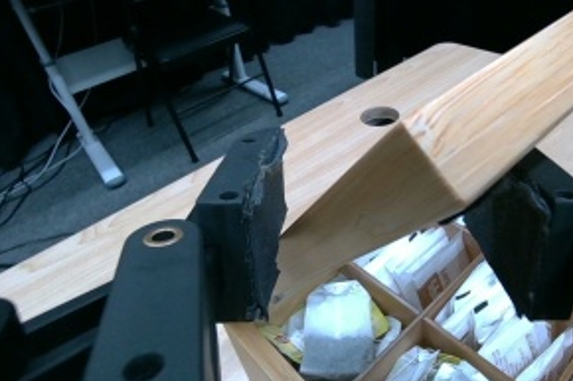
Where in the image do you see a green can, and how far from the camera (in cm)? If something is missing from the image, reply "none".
none
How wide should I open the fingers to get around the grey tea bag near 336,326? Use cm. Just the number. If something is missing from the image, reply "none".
4
